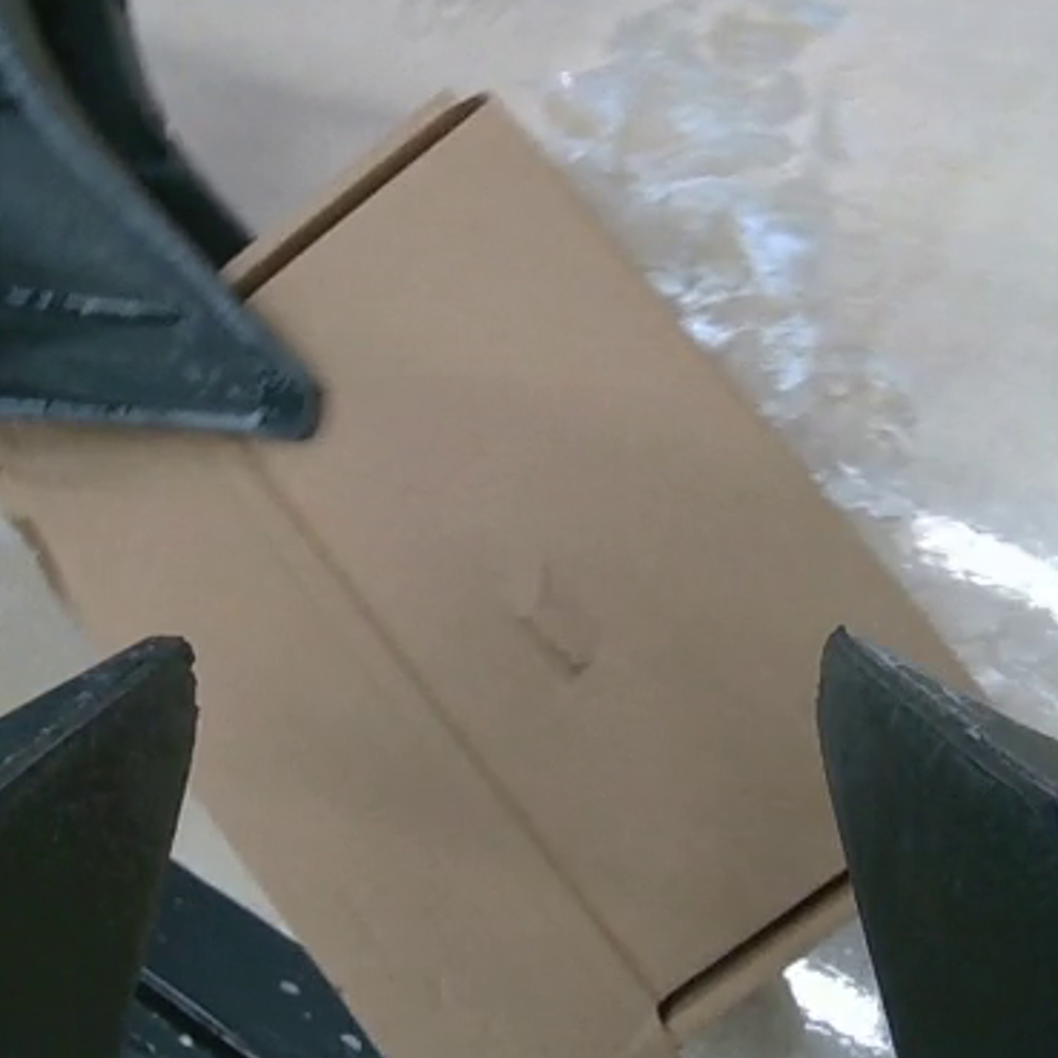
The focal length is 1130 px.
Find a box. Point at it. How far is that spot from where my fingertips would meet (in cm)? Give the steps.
Where the fingertips would meet: at (499, 661), depth ≈ 14.9 cm
Box: at (508, 620), depth ≈ 23.4 cm
Ahead = object depth - fingertip depth = 23.4 - 14.9 = 8.5 cm
Right of the fingertips ≈ 0.1 cm
Down from the fingertips ≈ 0.2 cm
Total distance = sqrt(ahead^2 + right^2 + down^2) = sqrt(8.5^2 + 0.1^2 + 0.2^2) = 8.5 cm
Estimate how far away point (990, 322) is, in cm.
29.3
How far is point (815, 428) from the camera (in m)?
0.305
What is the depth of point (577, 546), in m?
0.232
